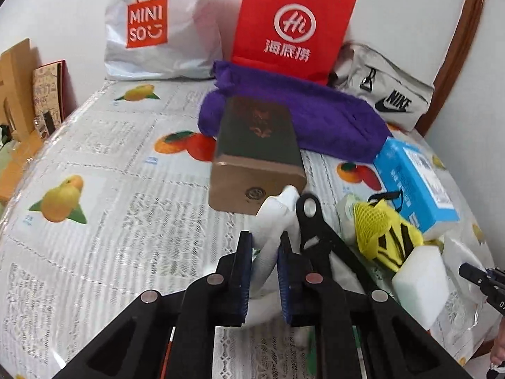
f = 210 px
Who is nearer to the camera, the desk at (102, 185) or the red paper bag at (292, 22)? The desk sits closer.
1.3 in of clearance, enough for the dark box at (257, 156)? No.
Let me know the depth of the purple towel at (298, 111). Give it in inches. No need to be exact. 15 in from the camera.
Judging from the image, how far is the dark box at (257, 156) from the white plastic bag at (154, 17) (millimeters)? About 313 mm apart.
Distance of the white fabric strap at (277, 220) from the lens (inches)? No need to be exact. Depth: 5 in.
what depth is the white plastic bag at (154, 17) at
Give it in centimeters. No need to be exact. Roughly 24 cm from the viewpoint.
